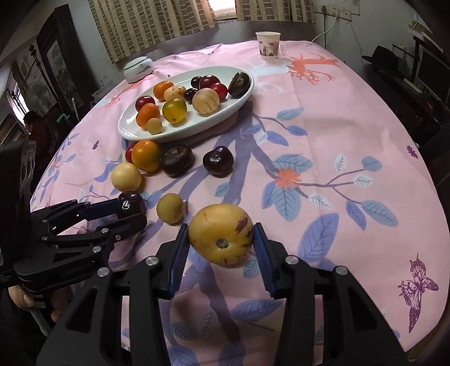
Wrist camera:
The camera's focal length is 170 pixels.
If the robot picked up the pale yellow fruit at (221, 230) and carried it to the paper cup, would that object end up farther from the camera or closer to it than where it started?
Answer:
farther
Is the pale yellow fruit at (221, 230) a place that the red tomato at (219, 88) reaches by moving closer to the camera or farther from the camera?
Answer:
closer
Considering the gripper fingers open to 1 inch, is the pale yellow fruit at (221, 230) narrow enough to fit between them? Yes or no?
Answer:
No
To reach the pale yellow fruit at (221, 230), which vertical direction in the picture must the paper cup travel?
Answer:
down
